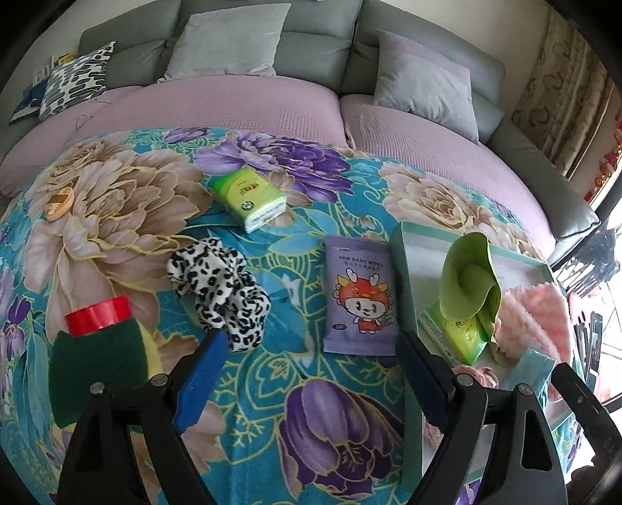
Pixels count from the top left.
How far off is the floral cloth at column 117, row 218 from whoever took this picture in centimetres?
18.1 cm.
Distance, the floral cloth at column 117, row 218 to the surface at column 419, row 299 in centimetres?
30.4 cm.
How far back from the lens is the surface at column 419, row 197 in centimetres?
29.3 cm.
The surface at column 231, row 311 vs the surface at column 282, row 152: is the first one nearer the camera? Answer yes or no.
Yes.
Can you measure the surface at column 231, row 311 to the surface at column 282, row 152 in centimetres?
23.4 cm.
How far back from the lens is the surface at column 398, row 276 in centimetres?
19.2 cm.
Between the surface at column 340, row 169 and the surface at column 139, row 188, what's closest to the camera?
The surface at column 139, row 188.
